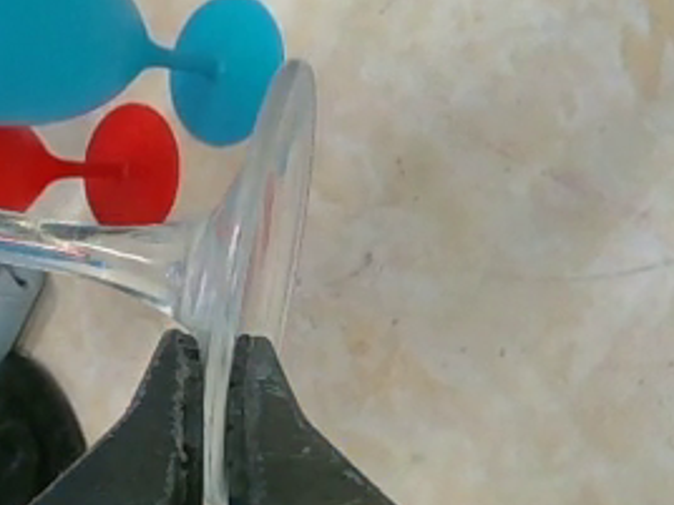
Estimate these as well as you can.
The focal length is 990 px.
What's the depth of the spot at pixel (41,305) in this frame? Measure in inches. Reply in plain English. From the lens, the spot at pixel (41,305) is about 22.5 in away.
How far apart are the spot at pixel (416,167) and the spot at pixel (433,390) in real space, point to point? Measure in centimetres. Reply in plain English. The spot at pixel (416,167) and the spot at pixel (433,390) sit about 9.4 cm from each other.
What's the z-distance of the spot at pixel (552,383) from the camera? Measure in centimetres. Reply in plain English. The z-distance from the camera to the spot at pixel (552,383) is 38.7 cm.
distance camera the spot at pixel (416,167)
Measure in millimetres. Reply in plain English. Seen from the camera, the spot at pixel (416,167) lies at a depth of 422 mm.
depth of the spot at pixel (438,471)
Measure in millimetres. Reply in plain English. In this image, the depth of the spot at pixel (438,471) is roughly 416 mm.
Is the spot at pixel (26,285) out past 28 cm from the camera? Yes.
